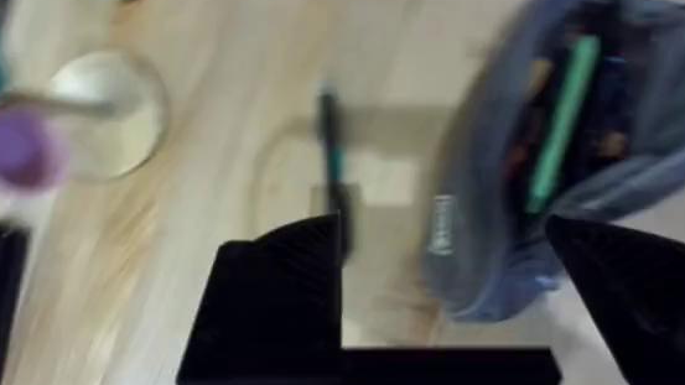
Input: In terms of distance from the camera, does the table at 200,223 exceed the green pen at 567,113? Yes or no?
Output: yes
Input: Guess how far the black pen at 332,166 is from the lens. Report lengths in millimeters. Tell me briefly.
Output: The distance from the camera to the black pen at 332,166 is 331mm.
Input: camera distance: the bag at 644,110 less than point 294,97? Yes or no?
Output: yes
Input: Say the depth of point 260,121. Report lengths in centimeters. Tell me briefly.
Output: From where the picture was taken, point 260,121 is about 34.4cm away.
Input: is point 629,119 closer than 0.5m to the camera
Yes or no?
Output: yes
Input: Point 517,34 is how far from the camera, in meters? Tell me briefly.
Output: The estimated depth of point 517,34 from the camera is 0.241m.
